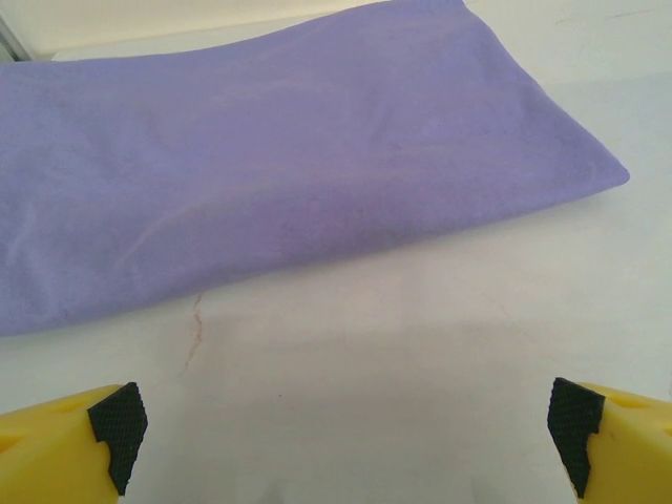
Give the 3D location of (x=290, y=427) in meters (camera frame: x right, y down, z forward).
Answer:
(-0.017, 0.064, 0.149)

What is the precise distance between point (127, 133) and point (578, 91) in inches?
10.92

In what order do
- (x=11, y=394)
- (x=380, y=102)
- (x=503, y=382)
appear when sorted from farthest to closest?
1. (x=380, y=102)
2. (x=11, y=394)
3. (x=503, y=382)

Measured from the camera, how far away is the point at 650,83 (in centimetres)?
24.6

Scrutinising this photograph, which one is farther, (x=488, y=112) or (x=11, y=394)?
(x=488, y=112)

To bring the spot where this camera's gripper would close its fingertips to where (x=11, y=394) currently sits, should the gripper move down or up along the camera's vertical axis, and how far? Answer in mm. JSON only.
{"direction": "down", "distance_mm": 26}

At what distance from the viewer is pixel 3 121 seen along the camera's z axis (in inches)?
10.57

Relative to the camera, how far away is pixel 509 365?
0.153 metres

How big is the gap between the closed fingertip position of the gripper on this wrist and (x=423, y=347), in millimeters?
76

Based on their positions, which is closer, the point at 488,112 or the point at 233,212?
the point at 233,212

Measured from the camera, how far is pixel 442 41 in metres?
0.289

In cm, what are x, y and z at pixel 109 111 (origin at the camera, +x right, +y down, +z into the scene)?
(-14.9, -9.2, 26.8)

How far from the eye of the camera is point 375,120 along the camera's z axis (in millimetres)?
251

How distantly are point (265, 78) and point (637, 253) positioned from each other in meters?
0.243

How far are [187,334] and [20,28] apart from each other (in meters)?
0.401

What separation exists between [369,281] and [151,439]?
106 millimetres

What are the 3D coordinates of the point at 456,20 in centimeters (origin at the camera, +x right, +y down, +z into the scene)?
(8.7, -16.9, 29.9)

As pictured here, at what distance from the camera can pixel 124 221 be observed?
0.207 meters

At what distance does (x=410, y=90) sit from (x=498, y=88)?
0.055 m

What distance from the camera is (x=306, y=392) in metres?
0.157

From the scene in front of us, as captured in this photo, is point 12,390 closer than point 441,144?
Yes

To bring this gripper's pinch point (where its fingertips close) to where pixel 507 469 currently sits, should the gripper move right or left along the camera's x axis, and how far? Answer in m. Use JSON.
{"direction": "right", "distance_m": 0.054}

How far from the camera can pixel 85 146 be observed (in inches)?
9.73

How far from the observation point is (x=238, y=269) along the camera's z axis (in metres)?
0.190

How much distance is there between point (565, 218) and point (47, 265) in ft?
0.801

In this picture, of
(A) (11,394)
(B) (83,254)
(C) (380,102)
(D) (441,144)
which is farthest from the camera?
(C) (380,102)

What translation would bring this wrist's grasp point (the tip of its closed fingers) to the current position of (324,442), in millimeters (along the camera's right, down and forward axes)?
(-6, 32, 51)
